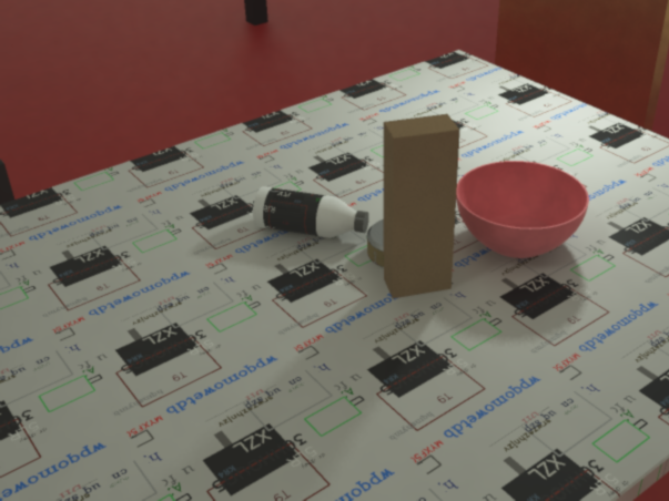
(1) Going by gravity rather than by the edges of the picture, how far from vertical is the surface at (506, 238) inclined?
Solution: 15 deg
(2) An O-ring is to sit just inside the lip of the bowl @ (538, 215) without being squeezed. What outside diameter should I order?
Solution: 6.7 inches
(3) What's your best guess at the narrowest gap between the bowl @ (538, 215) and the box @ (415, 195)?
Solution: 1.7 inches
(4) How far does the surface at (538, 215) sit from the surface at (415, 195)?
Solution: 11.1 inches
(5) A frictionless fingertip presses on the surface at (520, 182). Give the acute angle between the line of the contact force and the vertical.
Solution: 68 deg
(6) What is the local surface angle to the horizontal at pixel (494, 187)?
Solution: 63 deg
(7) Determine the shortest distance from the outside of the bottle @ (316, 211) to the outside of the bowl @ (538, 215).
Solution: 4.8 inches
